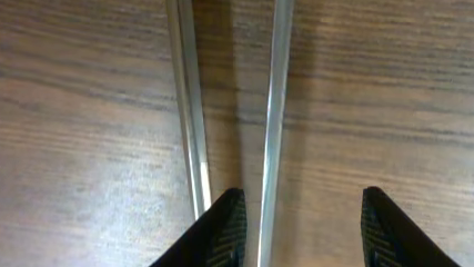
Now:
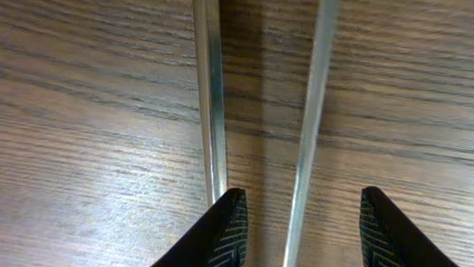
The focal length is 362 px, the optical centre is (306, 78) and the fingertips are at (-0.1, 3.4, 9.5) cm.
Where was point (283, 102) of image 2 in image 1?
[255, 91]
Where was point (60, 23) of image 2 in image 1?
[51, 25]
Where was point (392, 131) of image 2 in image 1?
[353, 114]
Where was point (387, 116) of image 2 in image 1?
[348, 100]
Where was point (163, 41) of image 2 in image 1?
[144, 38]
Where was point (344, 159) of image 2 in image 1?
[311, 141]
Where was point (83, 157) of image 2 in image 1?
[77, 147]
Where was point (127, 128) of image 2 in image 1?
[115, 119]
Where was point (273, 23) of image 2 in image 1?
[241, 19]
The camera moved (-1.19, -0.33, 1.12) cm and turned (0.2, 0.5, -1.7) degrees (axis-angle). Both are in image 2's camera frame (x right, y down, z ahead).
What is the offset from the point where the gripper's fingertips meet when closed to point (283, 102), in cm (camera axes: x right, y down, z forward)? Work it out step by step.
In image 1: (255, 91)
Lens distortion: small
Corrected for the turn = (255, 91) rotated by (-0.2, -0.5, 1.7) degrees = (251, 91)
Parallax in x = 251 - 283 = -32 px
Pixels from centre = 251 - 306 = -55 px
Depth = (focal length * move right - pixels from centre * move ahead) / parallax = (362 * (-1.19) - (-55) * 1.12) / (-32) = (-430.78 - (-61.6)) / (-32) = -369.18 / (-32) = 11.5 cm
Right of the camera = (x - centre x) * depth / focal length = (283 - 306) * 11.5 / 362 = -0.7 cm
Down from the camera = (y - centre y) * depth / focal length = (102 - 78) * 11.5 / 362 = 0.8 cm
From the fingertips = (right, down, depth) - fingertips = (-0.7, 0.8, 11.5) - (-0.1, 3.4, 9.5) = (-0.6, -2.6, 2.0) cm
Between the fingers? no
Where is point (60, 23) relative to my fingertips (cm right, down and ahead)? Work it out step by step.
In image 1: (51, 25)
Lens distortion: small
Corrected for the turn = (51, 25) rotated by (-0.2, -0.5, 1.7) degrees = (48, 18)
Parallax in x = 48 - 60 = -12 px
Pixels from centre = 48 - 306 = -258 px
Depth = (focal length * move right - pixels from centre * move ahead) / parallax = (362 * (-1.19) - (-258) * 1.12) / (-12) = (-430.78 - (-288.96)) / (-12) = -141.82 / (-12) = 11.8 cm
Right of the camera = (x - centre x) * depth / focal length = (60 - 306) * 11.8 / 362 = -8.0 cm
Down from the camera = (y - centre y) * depth / focal length = (23 - 78) * 11.8 / 362 = -1.8 cm
From the fingertips = (right, down, depth) - fingertips = (-8.0, -1.8, 11.8) - (-0.1, 3.4, 9.5) = (-7.9, -5.2, 2.3) cm
Between the fingers? no
